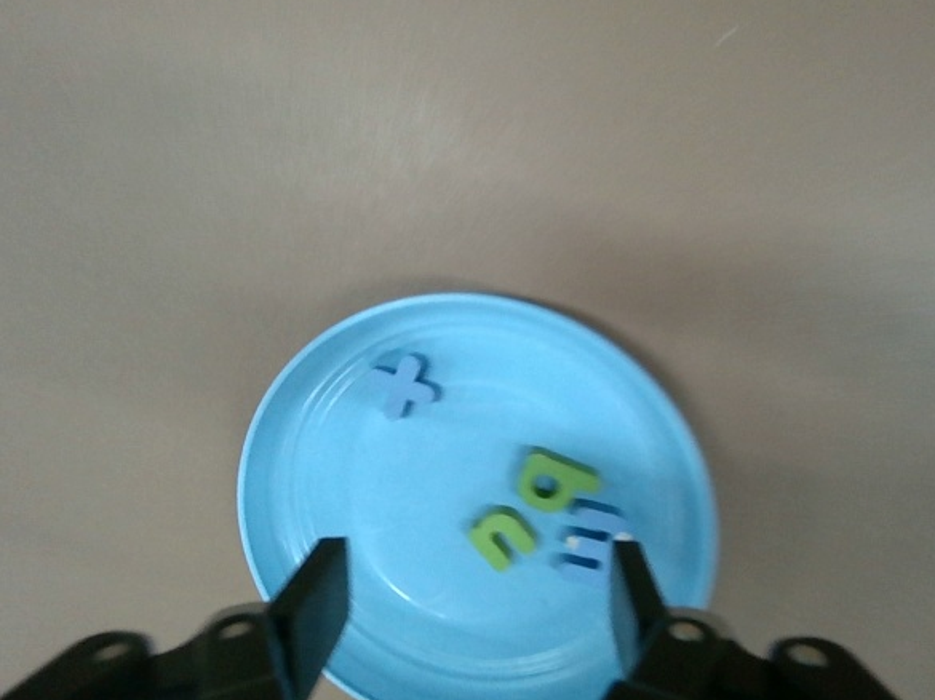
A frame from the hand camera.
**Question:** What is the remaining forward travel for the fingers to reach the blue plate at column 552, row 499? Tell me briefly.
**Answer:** 96 millimetres.

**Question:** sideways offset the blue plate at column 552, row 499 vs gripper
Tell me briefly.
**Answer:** 25 millimetres to the right, roughly.

